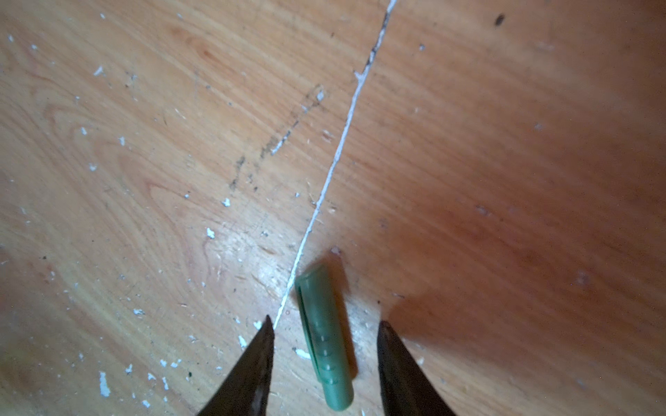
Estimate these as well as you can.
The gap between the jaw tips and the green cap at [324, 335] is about 4 millimeters.
